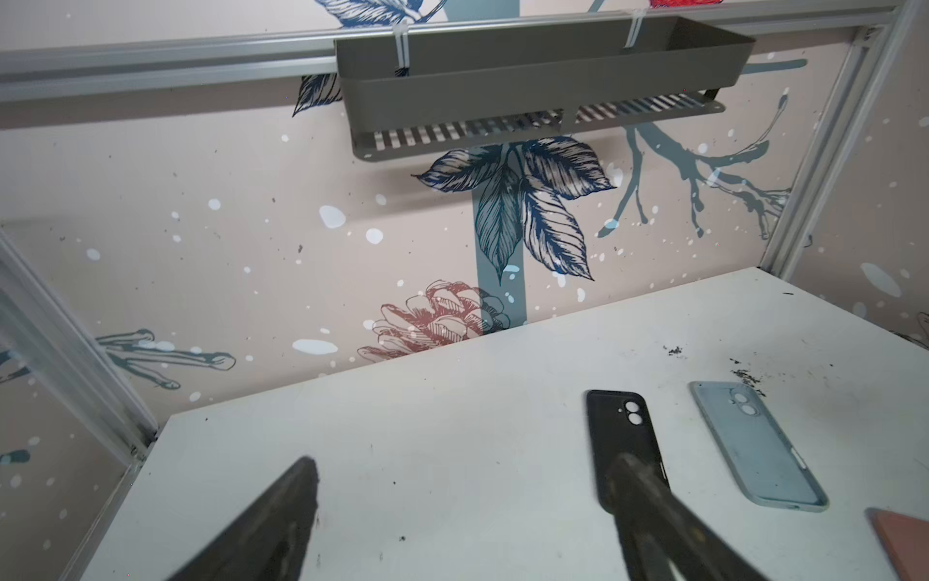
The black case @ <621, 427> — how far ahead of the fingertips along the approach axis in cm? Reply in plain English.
The along-axis distance from the fingertips to the black case @ <621, 427> works out to 22.8 cm.
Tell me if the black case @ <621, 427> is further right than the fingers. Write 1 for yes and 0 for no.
1
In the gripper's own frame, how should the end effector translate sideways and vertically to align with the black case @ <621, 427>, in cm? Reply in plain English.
Aligning the claw with the black case @ <621, 427> in the gripper frame takes 20.4 cm right and 24.9 cm down.
